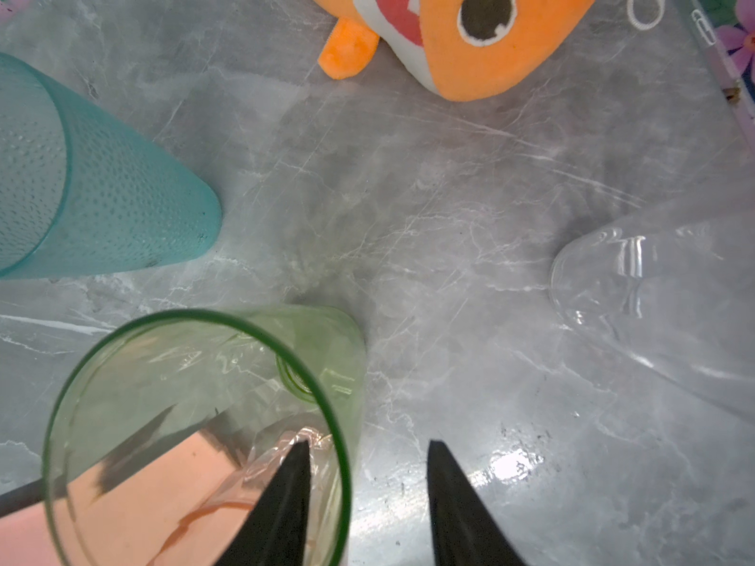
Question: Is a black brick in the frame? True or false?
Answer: false

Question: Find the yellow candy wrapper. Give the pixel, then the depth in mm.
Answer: I don't see a yellow candy wrapper.

